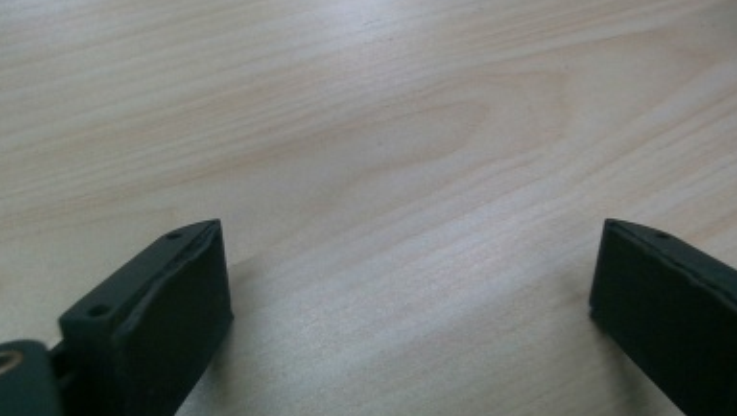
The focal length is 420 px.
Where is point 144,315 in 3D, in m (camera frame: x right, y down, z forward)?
(-0.030, 0.014, 0.055)

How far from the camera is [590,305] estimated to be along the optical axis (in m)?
0.099

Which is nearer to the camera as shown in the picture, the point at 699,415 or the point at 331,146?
the point at 699,415

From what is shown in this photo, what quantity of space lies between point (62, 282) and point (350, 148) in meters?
0.081

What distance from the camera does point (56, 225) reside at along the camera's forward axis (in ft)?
0.354

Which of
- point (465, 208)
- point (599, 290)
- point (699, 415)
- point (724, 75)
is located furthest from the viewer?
point (724, 75)

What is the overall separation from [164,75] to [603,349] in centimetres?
14.7

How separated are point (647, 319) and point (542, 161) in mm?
56

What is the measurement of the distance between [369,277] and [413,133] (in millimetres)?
47

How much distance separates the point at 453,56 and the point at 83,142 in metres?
0.118

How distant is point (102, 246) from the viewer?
0.345ft

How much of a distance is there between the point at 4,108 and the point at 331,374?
129 millimetres

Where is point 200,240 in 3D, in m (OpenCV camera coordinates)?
(-0.030, 0.006, 0.074)

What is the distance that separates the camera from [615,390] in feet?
0.296

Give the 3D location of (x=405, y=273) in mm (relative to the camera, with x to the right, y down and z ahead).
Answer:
(9, 16, 103)

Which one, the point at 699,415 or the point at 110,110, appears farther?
the point at 110,110

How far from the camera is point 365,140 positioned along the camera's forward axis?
0.122 meters

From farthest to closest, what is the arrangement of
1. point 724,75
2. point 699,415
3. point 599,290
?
point 724,75 → point 599,290 → point 699,415

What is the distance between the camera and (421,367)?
0.092m

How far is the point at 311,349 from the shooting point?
9.3 cm

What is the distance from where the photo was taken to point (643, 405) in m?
0.089

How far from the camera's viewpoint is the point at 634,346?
0.078 meters
